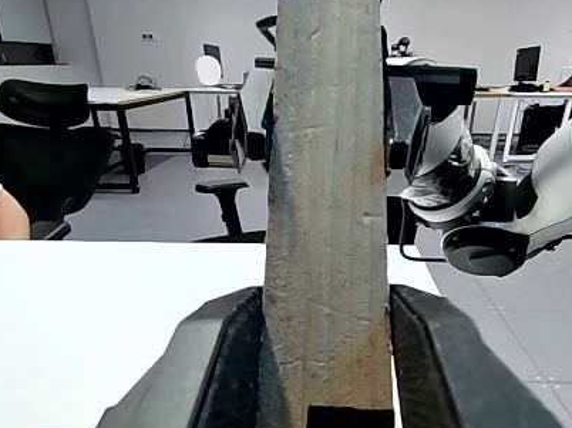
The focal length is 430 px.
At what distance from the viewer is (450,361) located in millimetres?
61

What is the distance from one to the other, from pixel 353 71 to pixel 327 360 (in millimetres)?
72

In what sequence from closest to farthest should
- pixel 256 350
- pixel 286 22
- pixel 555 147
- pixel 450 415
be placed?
pixel 450 415 → pixel 256 350 → pixel 286 22 → pixel 555 147

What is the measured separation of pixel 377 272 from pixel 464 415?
4.3cm

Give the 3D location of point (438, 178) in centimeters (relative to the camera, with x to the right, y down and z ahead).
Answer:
(12.0, -2.7, 33.6)

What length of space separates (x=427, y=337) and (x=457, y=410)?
1.5cm

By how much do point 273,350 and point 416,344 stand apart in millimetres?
31

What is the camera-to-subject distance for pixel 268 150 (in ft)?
0.40

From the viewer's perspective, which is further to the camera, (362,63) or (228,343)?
(362,63)

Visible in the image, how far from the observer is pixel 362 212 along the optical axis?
3.82 inches

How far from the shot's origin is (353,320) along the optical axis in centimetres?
8.9

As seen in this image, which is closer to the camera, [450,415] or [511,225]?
[450,415]

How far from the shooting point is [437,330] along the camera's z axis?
68 mm

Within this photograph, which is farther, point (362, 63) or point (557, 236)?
point (557, 236)

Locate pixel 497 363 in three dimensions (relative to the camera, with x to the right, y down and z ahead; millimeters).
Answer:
(32, 22, 60)

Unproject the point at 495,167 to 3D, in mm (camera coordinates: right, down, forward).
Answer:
(176, -39, 360)

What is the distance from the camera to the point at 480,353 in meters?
0.06

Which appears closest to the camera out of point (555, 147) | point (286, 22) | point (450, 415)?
point (450, 415)

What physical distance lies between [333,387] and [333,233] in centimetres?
3.3

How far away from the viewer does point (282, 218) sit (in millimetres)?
100

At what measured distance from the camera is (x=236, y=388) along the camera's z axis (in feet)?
0.23

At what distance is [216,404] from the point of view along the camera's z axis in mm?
61

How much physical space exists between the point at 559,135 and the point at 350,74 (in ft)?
0.91
